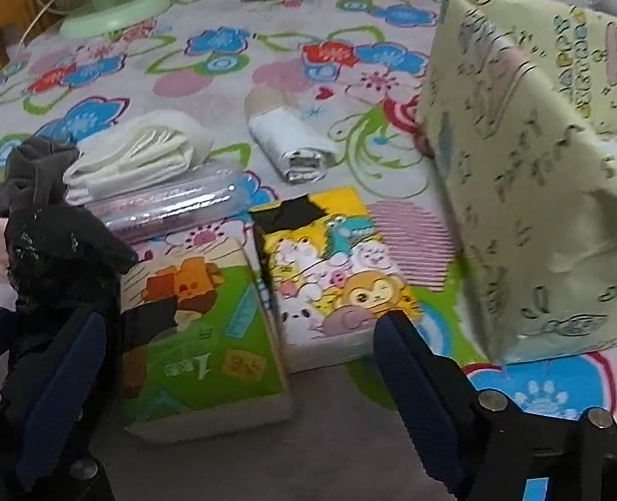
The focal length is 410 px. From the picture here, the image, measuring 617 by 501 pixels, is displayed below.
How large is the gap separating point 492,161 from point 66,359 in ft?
0.48

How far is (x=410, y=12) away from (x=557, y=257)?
17.35 inches

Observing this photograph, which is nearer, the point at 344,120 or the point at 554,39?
the point at 554,39

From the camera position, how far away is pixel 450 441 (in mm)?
74

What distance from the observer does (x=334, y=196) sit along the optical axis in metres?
0.18

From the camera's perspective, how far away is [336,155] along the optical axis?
8.95 inches

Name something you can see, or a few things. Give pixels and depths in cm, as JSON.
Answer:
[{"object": "patterned box", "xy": [591, 210], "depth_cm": 8.6}, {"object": "yellow tissue pack", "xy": [333, 277], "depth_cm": 15.4}, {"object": "green tissue pack", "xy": [202, 337], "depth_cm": 13.4}]

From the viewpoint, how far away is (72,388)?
0.268 feet

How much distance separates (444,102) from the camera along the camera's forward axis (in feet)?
0.62

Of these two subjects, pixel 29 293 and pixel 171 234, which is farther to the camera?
pixel 171 234

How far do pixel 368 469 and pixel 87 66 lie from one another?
1.458ft

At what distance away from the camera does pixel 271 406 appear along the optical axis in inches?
5.02

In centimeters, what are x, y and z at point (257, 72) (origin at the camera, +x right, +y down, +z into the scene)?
(-4.0, -14.9, 32.1)

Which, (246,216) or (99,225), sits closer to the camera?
(99,225)

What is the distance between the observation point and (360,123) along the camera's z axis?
26.4 cm

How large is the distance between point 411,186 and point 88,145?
7.30 inches

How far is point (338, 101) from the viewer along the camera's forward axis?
284mm

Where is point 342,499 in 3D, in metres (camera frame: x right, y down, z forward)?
(0.015, 0.084, 0.121)
